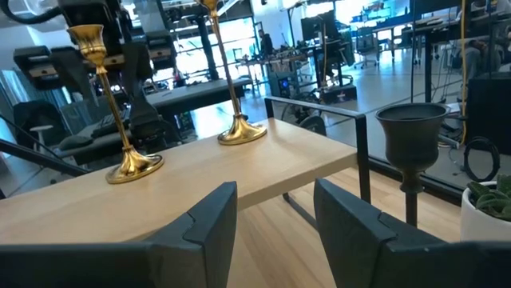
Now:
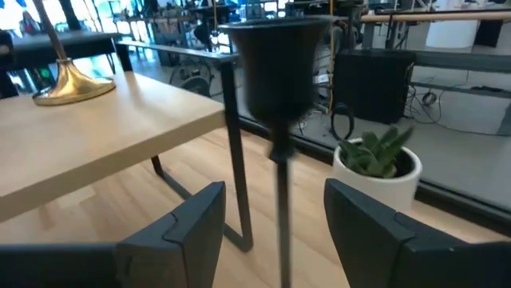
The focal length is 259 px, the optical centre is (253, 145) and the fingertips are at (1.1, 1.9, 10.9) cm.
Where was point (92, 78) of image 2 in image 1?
[251, 126]
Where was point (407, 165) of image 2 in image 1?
out of view
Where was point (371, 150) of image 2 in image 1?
[507, 194]
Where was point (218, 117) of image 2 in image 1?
[352, 157]
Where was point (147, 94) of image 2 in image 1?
[290, 137]
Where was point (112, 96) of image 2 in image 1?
[266, 139]
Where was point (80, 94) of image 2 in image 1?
[245, 138]
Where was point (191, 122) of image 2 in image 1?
[332, 161]
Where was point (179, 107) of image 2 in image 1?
[320, 149]
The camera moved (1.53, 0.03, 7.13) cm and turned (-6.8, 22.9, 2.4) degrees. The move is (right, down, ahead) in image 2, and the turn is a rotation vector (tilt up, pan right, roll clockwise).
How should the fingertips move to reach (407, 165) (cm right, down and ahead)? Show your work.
Match in image 1: out of view, so can't triangulate
Depth by eye ≈ 23.1 cm
Right of the camera ≈ 13.9 cm
Down from the camera ≈ 1.8 cm
From the fingertips = (right, down, depth) − fingertips = (13.9, 1.8, 23.1) − (1.1, 1.9, 10.9) = (12.8, -0.1, 12.2) cm
If I closed now, would that point be between the fingertips? no
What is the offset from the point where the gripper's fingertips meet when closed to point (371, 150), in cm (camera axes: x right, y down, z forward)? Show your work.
Match in image 1: (507, 194)
Lens distortion: small, but there's too little parallax to triangulate reliably
Depth by eye ≈ 23.6 cm
Right of the camera ≈ 10.9 cm
Down from the camera ≈ 0.4 cm
From the fingertips = (right, down, depth) − fingertips = (10.9, 0.4, 23.6) − (1.1, 1.9, 10.9) = (9.8, -1.5, 12.7) cm
If I closed now, would that point be between the fingertips? no
